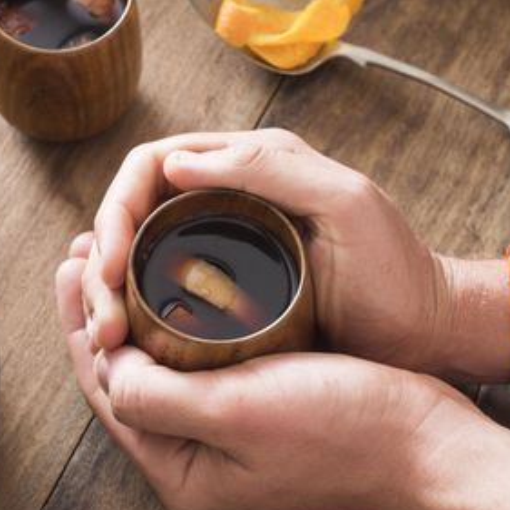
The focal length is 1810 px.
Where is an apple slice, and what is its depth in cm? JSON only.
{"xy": [216, 289], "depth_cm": 69.4}
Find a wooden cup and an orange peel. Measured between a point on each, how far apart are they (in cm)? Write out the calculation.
Wooden cup: at (60, 71), depth ≈ 78.3 cm
Orange peel: at (289, 26), depth ≈ 84.9 cm
Gap in the image plane ≈ 10.9 cm
Depth gap = 84.9 − 78.3 = 6.6 cm
Distance = √(gap in the image plane² + depth gap²) = √(10.9² + 6.6²) = 12.7 cm
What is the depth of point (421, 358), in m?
0.74
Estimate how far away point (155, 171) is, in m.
0.74
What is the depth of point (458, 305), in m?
0.74
